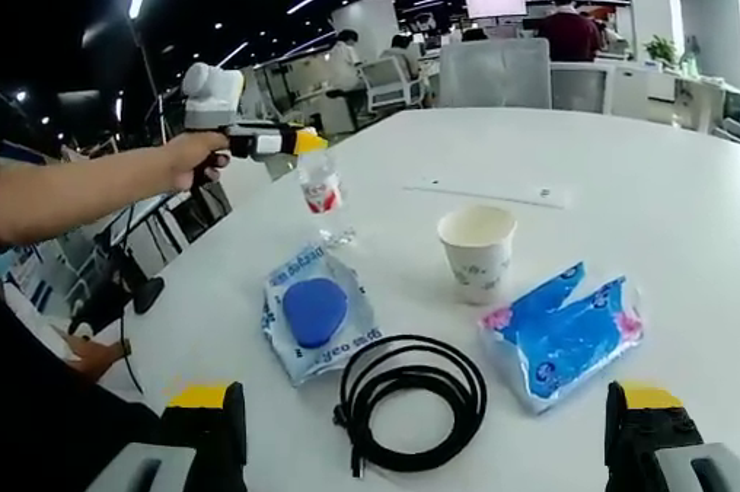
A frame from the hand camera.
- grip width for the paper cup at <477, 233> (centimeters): 6
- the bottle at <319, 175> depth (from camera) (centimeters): 40
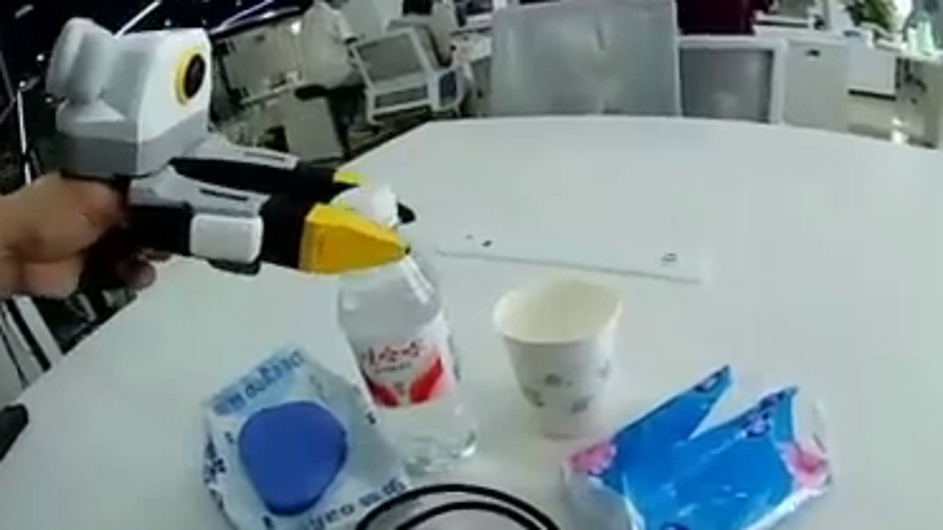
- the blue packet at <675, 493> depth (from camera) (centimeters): 25
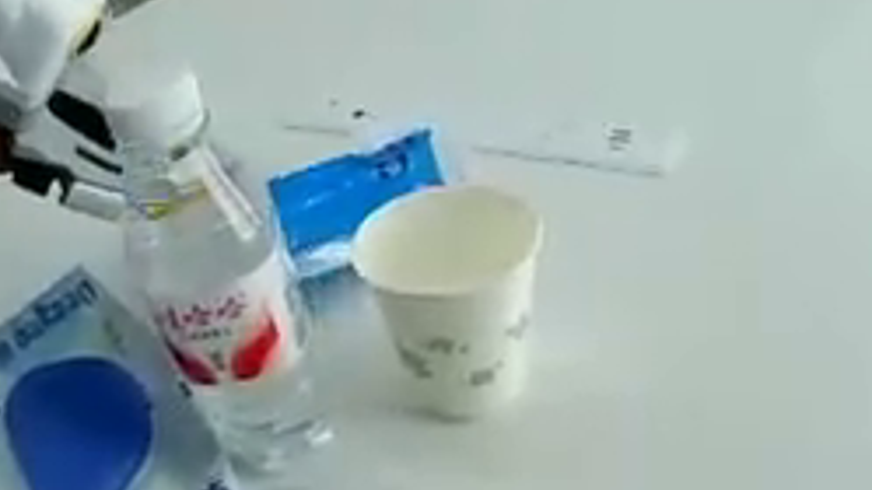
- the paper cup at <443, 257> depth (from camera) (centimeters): 30
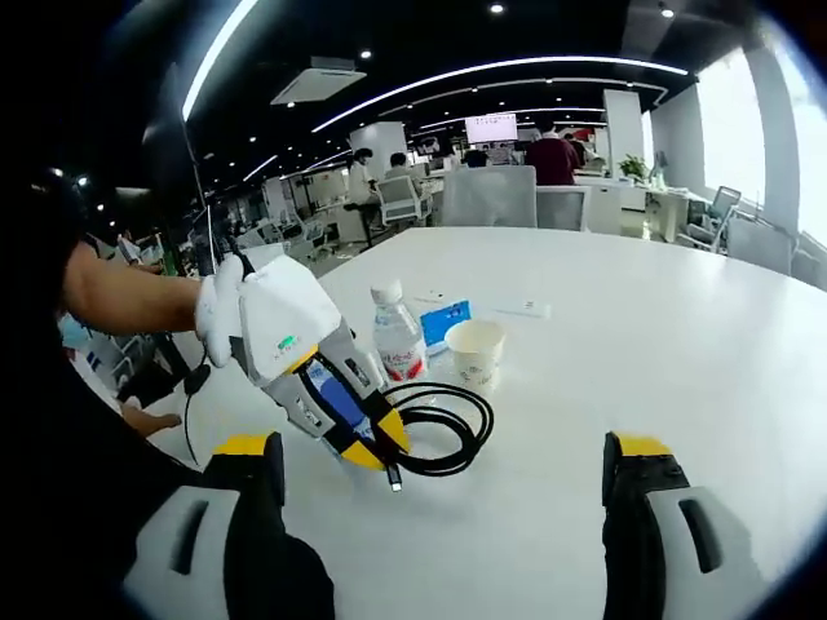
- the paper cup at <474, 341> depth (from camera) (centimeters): 35
